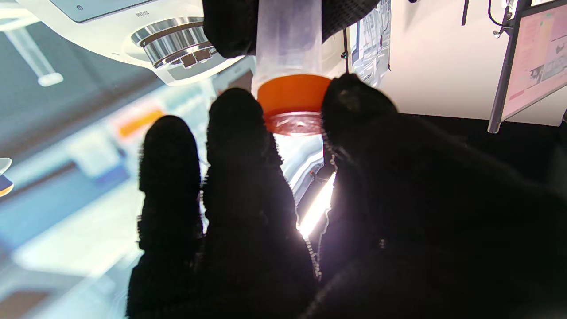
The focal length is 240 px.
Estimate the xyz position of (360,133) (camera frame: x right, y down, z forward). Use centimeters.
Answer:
(2.3, -0.8, 7.2)

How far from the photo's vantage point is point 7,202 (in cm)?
41.7

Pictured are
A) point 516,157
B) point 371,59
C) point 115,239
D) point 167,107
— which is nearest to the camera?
point 115,239

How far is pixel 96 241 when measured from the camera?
1.745 feet

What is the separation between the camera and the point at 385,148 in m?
0.07

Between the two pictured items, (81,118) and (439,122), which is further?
(439,122)

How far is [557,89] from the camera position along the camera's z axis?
0.81 m

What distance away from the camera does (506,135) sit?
3385 millimetres

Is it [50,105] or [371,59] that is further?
[371,59]

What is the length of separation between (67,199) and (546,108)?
4.79 metres

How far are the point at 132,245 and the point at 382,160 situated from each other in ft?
2.27

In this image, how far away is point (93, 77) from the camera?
503 mm

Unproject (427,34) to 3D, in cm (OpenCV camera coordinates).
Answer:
(182.1, -157.8, 300.7)

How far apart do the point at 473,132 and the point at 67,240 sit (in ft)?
14.80

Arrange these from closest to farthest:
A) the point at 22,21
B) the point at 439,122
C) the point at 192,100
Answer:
the point at 22,21 → the point at 192,100 → the point at 439,122

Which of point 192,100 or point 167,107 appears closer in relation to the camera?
point 167,107

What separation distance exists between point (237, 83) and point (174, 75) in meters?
0.27

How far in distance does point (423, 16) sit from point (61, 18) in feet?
11.88

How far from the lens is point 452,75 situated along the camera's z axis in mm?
3127

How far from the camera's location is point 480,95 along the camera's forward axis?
10.178 ft

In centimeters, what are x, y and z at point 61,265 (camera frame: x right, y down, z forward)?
(-45.0, 21.5, 48.6)

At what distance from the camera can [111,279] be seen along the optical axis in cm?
56.1

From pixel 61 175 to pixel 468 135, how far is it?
14.697 feet
